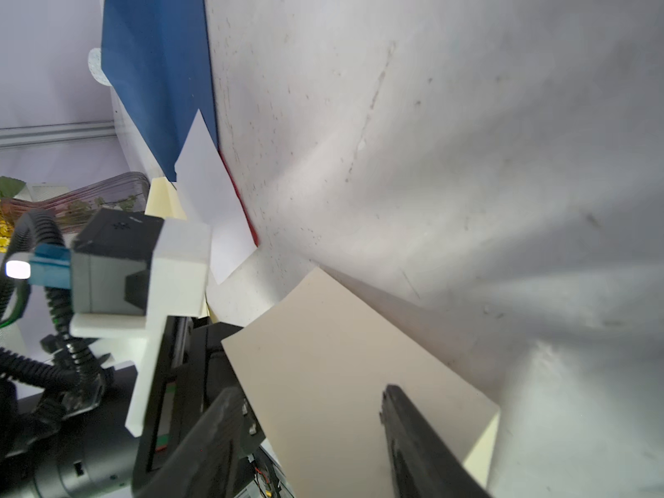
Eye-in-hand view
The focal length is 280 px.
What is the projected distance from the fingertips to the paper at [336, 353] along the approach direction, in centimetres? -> 3.0
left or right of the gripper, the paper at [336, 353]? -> right
